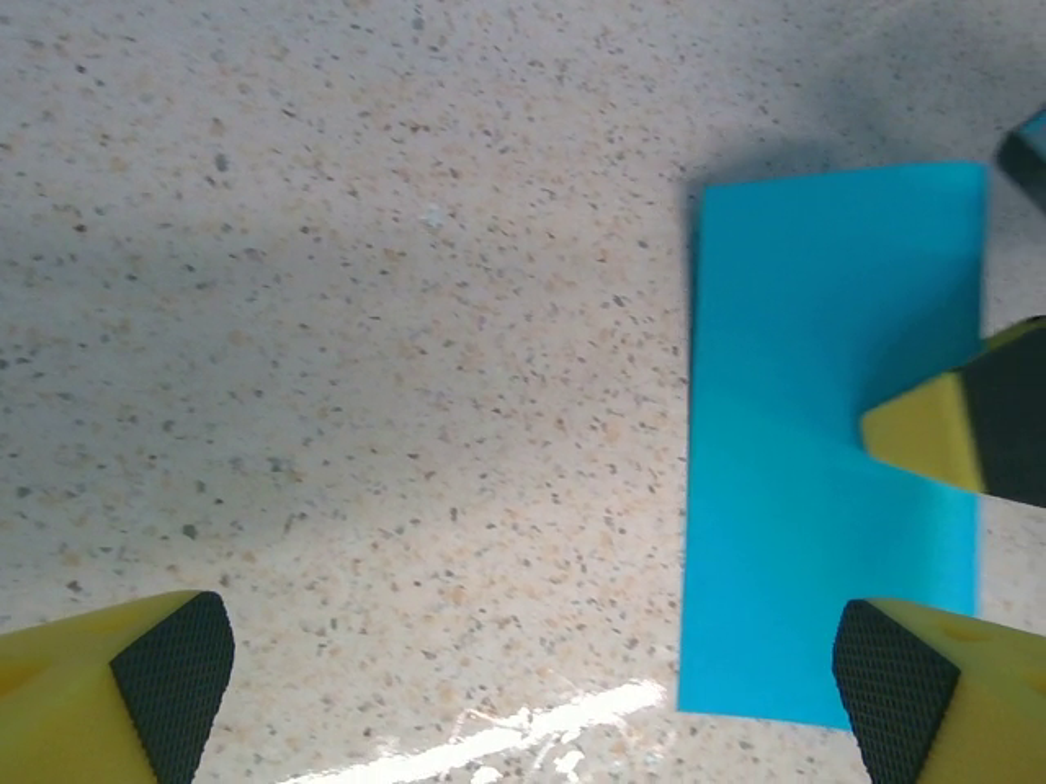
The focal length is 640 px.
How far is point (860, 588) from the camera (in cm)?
20.9
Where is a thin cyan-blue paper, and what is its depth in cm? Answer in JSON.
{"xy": [837, 281], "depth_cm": 21.6}
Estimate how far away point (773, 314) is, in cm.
22.6
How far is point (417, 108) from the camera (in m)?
0.212
